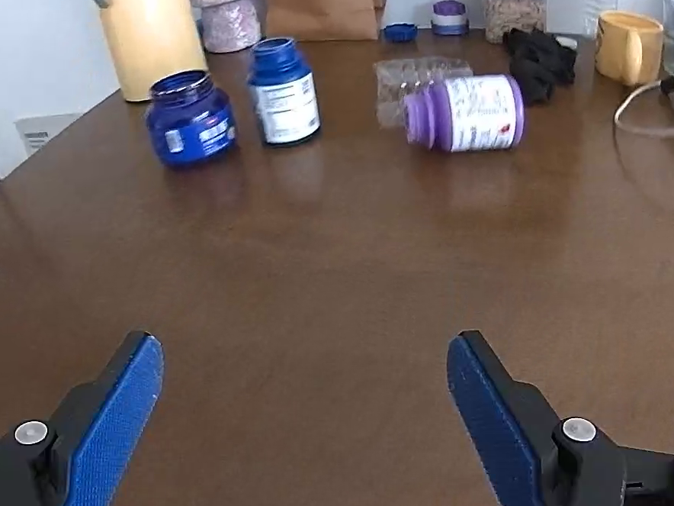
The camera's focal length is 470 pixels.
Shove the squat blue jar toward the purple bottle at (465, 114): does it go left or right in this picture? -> right
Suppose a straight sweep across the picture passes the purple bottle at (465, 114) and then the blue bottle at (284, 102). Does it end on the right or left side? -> left
